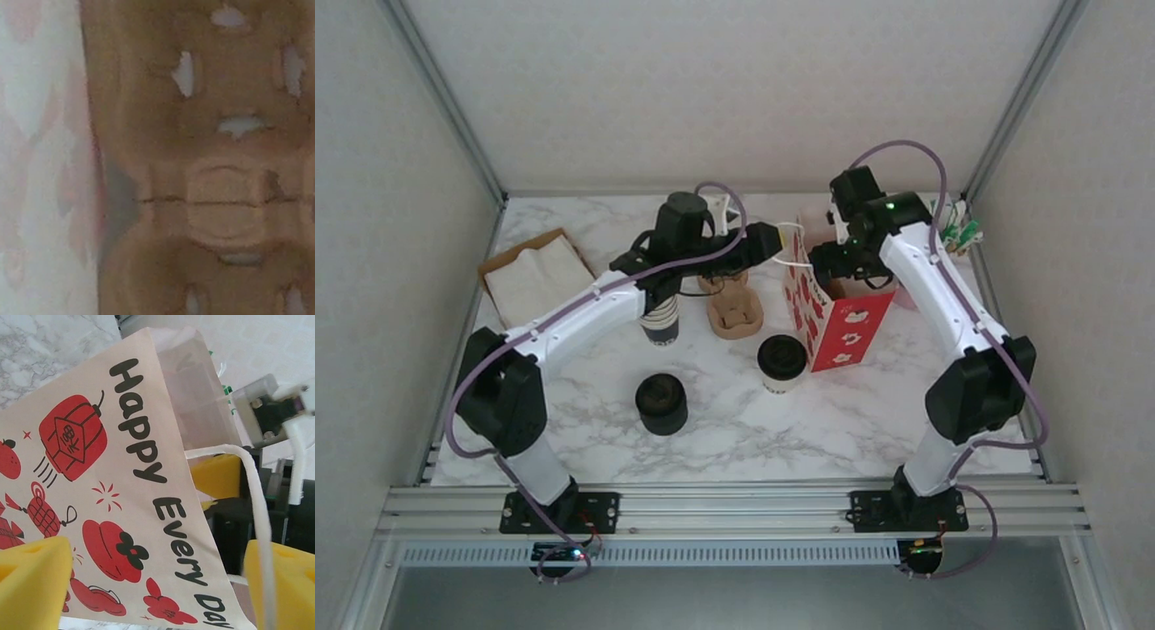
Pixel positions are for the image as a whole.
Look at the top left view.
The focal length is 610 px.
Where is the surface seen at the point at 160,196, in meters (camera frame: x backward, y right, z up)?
(-0.253, 0.002, -0.016)

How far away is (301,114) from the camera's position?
0.270 m

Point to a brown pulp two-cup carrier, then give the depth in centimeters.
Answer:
[224, 190], 24.1 centimeters

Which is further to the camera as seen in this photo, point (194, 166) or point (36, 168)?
point (194, 166)

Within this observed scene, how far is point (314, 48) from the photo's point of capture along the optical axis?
240 millimetres

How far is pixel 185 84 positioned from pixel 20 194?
123 mm

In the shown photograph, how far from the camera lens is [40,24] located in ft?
0.669

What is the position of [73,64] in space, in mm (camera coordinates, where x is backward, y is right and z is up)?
(-235, -30, 34)

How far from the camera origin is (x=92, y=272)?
0.251 meters

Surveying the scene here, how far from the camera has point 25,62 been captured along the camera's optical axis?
190 mm

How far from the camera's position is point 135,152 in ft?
0.820

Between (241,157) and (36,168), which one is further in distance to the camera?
(241,157)

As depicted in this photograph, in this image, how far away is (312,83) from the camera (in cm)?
24.7

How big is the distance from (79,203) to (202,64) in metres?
0.092

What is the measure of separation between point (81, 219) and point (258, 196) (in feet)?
0.225

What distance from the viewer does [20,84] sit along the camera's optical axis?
0.186m

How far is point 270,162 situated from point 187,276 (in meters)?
0.078
